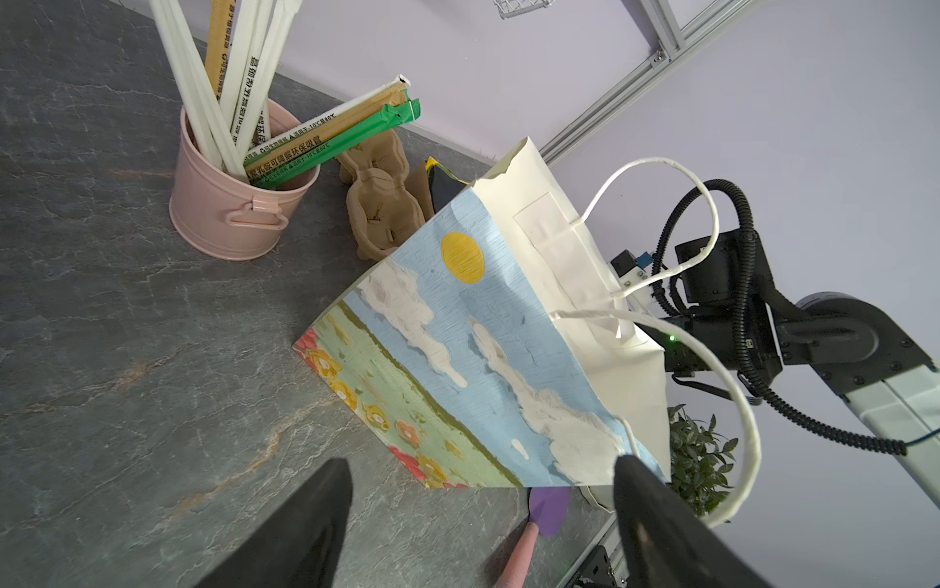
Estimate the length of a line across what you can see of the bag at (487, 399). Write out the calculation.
Real size ≈ 28.2 cm
Opposite edges: (407, 467), (620, 288)
Size in pixels = √((620 − 407)² + (467 − 288)²) = 278 px
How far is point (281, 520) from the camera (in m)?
0.069
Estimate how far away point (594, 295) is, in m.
0.289
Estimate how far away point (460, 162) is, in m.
0.677
